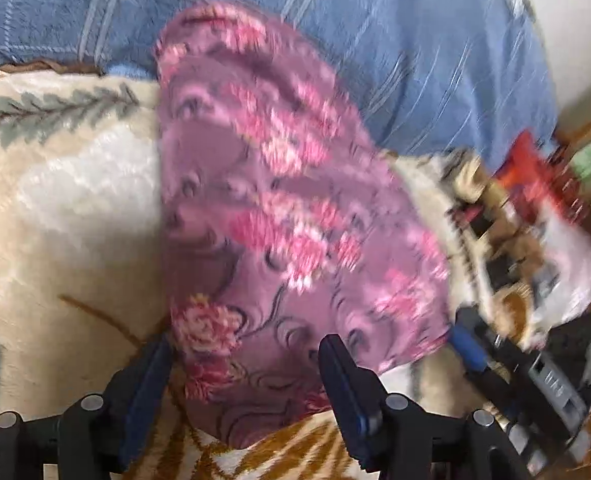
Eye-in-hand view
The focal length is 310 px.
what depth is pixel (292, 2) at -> 22.9 centimetres
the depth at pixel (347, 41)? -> 28.2 centimetres
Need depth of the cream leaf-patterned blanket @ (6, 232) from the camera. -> 10.1 centimetres
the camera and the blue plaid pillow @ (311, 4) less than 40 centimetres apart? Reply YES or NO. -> YES
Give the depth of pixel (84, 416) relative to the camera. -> 5.5 centimetres
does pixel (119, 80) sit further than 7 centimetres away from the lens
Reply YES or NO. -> YES
